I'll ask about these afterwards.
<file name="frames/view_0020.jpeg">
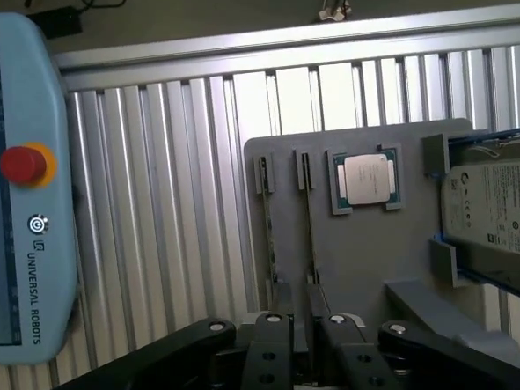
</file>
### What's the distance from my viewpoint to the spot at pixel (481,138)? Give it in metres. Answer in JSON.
{"answer_m": 0.247}

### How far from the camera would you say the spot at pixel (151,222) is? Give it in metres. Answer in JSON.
{"answer_m": 0.328}

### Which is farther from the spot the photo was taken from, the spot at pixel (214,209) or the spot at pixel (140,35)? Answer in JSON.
{"answer": "spot at pixel (140,35)"}

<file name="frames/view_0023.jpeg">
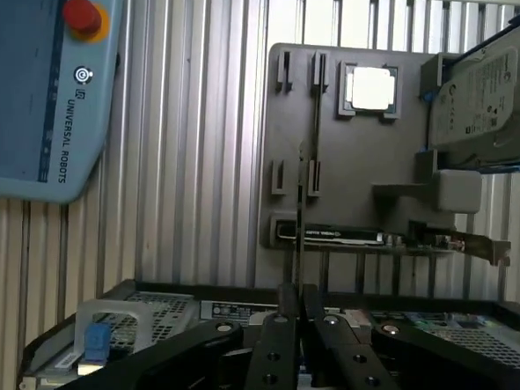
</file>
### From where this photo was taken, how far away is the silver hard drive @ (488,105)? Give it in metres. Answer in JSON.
{"answer_m": 0.268}

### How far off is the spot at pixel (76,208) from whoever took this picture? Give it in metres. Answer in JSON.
{"answer_m": 0.366}

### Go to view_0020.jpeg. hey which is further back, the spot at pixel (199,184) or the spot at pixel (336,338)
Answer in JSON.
{"answer": "spot at pixel (199,184)"}

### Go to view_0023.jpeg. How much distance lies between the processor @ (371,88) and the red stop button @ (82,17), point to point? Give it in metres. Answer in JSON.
{"answer_m": 0.278}

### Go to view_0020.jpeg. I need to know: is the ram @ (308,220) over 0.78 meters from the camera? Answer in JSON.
{"answer": false}

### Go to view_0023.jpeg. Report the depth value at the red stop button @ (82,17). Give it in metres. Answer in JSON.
{"answer_m": 0.307}

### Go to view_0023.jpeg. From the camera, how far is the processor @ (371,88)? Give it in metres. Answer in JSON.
{"answer_m": 0.349}

